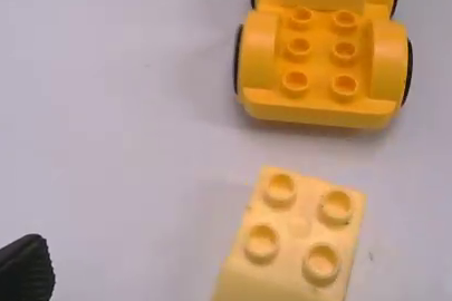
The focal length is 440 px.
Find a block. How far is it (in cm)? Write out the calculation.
Pixel: (284, 279)
Edges: (230, 254), (347, 286)
Apparent size = sqrt((347 - 230)**2 + (286 - 254)**2) = 121 px
Physical size ~ 3.1 cm
Distance = focal length * physical size / apparent size = 440 * 3.1 / 121 = 11.3 cm
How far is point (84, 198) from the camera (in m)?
0.143
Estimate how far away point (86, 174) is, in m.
0.149
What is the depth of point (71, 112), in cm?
16.4
